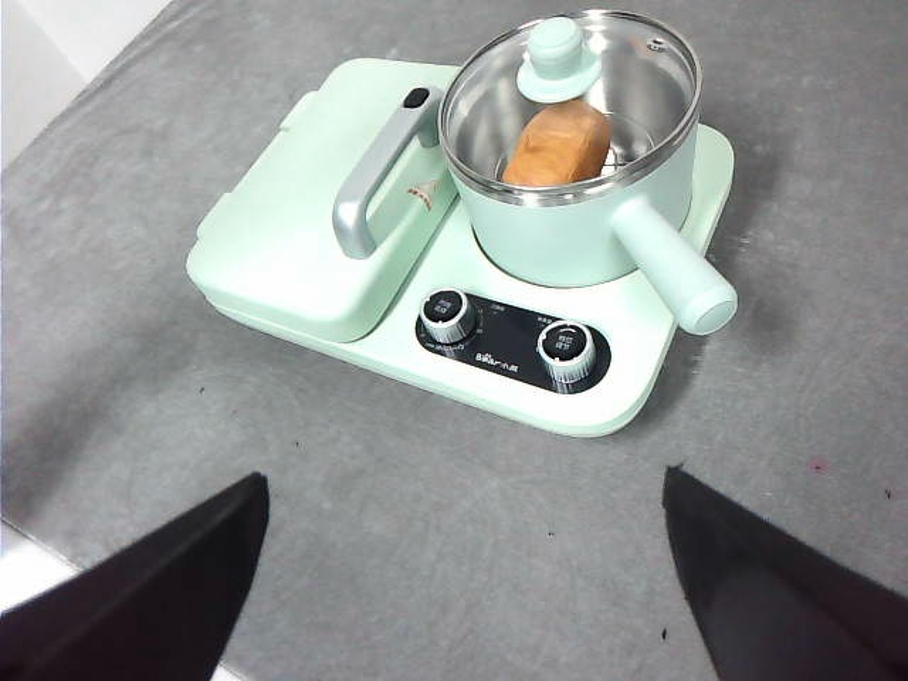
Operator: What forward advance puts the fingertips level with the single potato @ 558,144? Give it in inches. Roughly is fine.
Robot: 11 in from the fingertips.
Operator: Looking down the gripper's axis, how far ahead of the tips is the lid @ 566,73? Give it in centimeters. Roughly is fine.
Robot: Roughly 28 cm ahead of the tips.
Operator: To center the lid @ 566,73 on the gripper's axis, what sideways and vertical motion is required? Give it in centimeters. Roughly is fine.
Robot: To center the lid @ 566,73 on the tool axis, the gripper moves 6 cm to the right and 8 cm up.
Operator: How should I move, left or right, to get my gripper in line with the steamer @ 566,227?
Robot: I'm going with right.
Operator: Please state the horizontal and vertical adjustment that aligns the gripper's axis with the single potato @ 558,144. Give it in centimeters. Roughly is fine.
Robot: The sideways and vertical offset from the gripper's axis to the single potato @ 558,144 is 5 cm to the right and 4 cm up.
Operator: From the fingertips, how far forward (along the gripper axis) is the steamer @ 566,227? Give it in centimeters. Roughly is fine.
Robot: The steamer @ 566,227: 26 cm.
